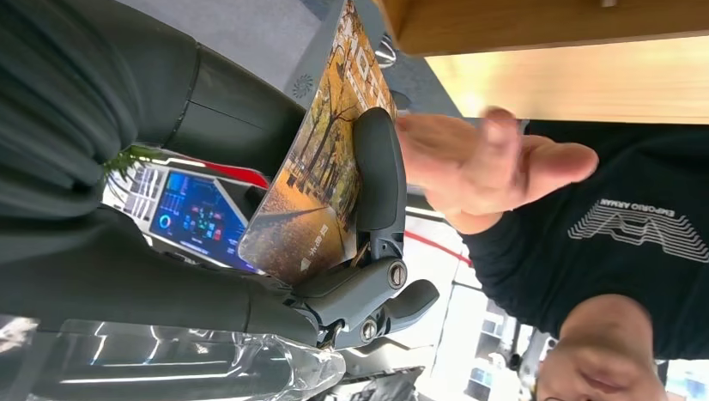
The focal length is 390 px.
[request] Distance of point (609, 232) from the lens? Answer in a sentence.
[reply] The camera is separated from point (609, 232) by 0.647m.
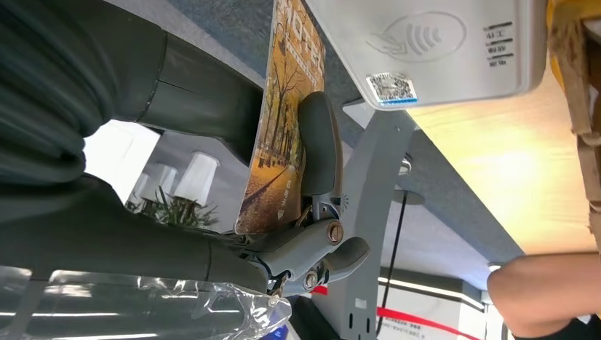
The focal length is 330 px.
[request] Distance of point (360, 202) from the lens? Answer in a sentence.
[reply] The camera is separated from point (360, 202) by 1.263m.
